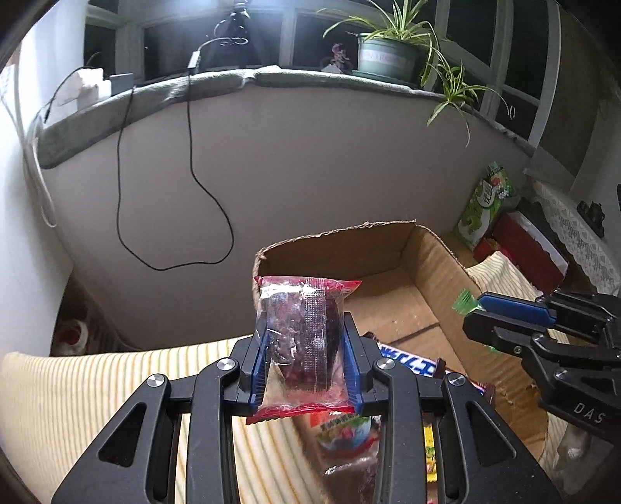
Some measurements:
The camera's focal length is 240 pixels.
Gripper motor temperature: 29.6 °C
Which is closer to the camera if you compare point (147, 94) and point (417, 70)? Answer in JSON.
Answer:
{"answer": "point (147, 94)"}
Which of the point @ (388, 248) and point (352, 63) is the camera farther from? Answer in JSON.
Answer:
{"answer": "point (352, 63)"}
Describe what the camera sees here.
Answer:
A black gripper in the foreground holds a clear packet with red edges above an open cardboard box containing other wrapped items. The box rests on a striped cushion or cloth, and a second black gripper reaches in from the right. Behind them is a pale curved wall with a window ledge, where a plant sits and a dark cable hangs down.
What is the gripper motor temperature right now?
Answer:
The gripper motor temperature is 29.6 °C.
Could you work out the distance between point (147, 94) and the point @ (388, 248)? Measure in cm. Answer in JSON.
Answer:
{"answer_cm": 40.7}
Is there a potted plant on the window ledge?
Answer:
Yes, there is.
